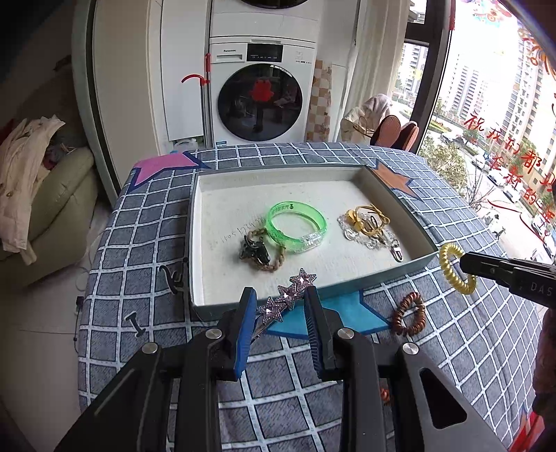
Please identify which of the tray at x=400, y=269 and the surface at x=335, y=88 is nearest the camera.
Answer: The tray at x=400, y=269.
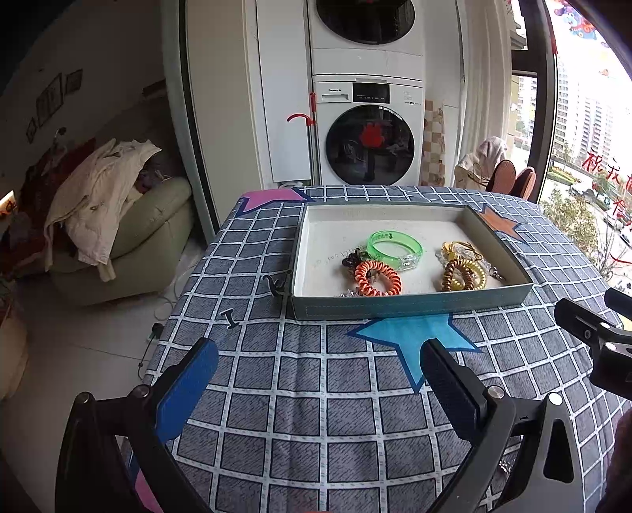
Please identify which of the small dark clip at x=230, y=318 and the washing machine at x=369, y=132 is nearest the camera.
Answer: The small dark clip.
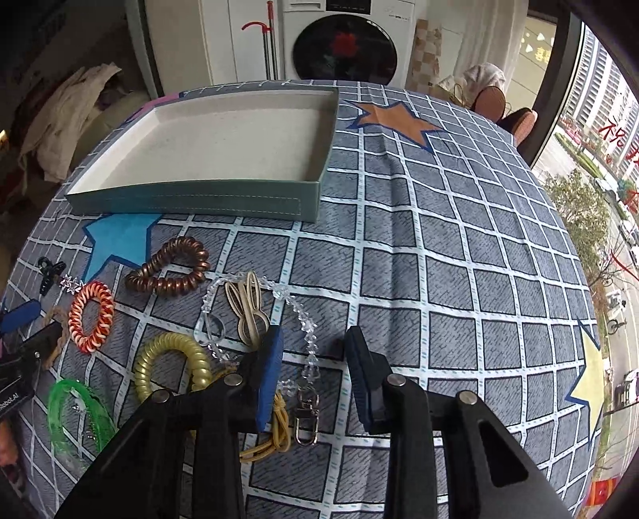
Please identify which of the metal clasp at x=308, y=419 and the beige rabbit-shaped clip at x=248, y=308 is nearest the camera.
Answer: The metal clasp.
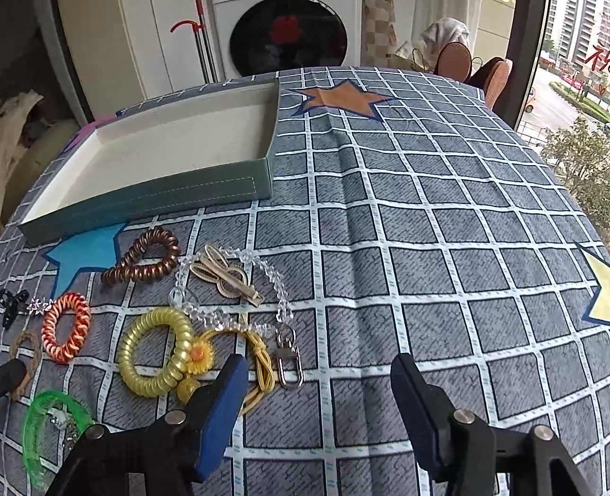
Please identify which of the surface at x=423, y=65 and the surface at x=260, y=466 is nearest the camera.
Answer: The surface at x=260, y=466.
